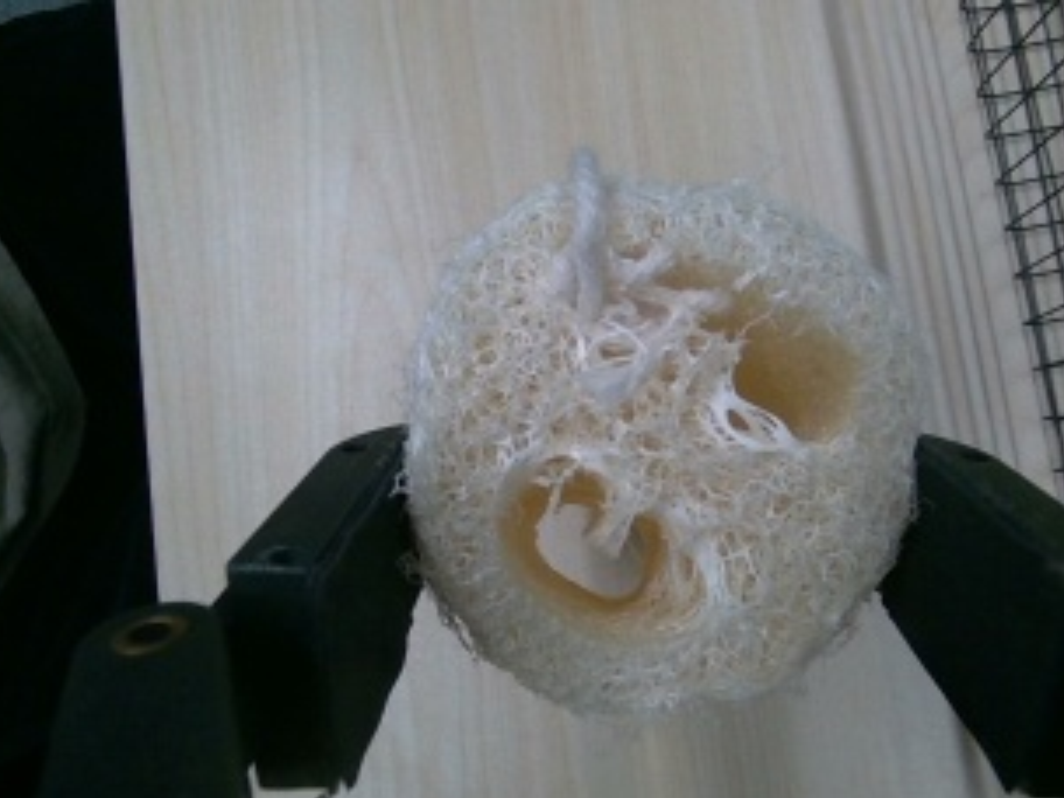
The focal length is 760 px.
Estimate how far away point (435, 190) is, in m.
0.218
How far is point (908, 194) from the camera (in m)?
0.211
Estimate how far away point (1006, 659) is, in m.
0.071
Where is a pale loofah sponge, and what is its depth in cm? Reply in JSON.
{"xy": [663, 425], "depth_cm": 6.9}
